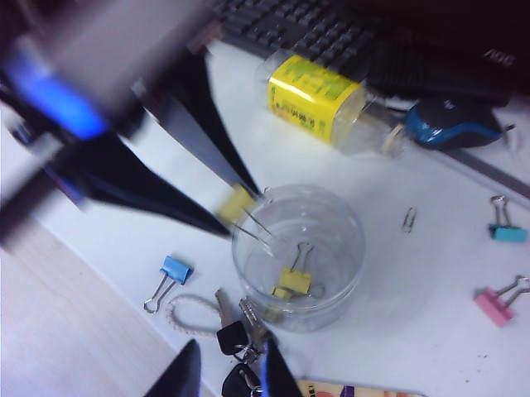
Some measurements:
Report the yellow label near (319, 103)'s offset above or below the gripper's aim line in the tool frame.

Move the gripper 3.2 centimetres down.

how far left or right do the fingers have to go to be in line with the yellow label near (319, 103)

Maybe 5.1 centimetres right.

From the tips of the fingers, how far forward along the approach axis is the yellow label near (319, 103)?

29.7 centimetres.

